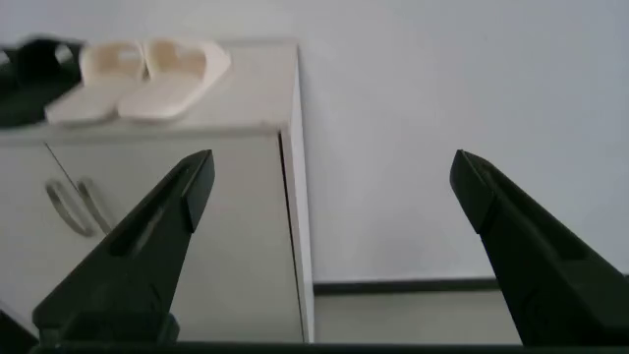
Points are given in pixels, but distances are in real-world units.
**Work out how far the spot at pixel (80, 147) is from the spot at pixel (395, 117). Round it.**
Around 52 cm.

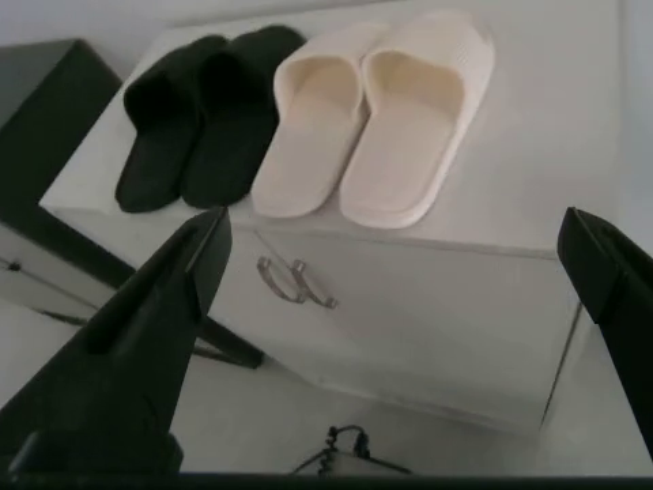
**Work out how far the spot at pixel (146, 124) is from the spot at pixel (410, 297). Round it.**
Around 37 cm.

